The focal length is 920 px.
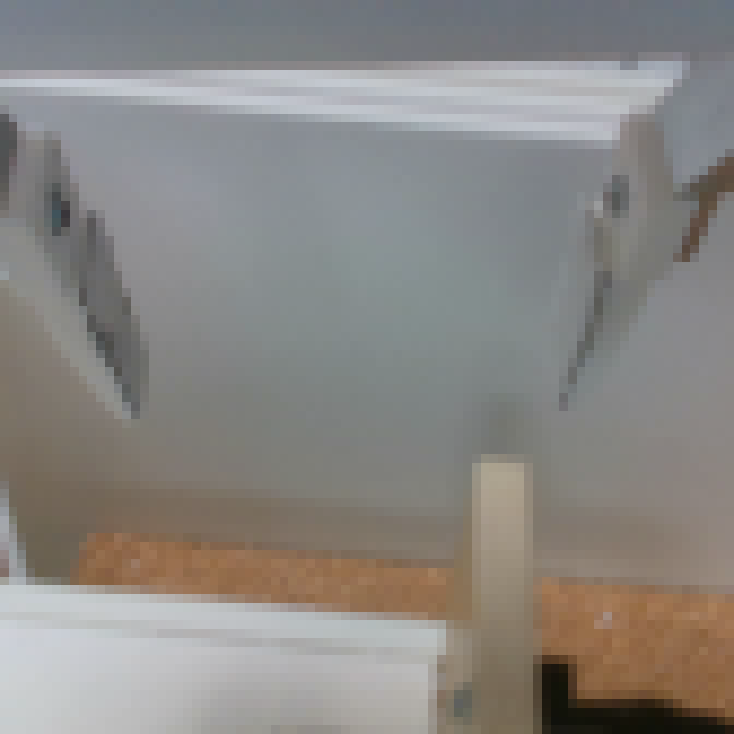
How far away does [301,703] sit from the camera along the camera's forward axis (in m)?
0.308

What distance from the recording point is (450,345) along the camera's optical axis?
33.8 cm

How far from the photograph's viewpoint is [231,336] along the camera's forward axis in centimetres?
34.5

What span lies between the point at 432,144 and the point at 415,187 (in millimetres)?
15

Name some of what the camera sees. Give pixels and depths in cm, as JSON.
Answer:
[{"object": "white cabinet panel", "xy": [353, 310], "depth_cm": 33.1}]

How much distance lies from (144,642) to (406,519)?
0.128 metres

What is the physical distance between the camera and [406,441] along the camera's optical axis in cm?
37.3

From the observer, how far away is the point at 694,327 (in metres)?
0.320

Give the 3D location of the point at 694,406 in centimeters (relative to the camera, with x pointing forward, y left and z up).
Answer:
(34.4, -11.9, -1.4)

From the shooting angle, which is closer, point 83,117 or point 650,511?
point 83,117

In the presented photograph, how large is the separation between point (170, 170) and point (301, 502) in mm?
164

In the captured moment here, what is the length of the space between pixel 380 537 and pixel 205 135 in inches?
7.87

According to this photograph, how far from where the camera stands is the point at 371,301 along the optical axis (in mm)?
328

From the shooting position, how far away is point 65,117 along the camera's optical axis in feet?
0.961

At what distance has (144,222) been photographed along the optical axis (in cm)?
31.5

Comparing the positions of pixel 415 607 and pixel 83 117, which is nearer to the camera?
pixel 83 117

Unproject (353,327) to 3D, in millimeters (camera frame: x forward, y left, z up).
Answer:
(337, 8, 15)
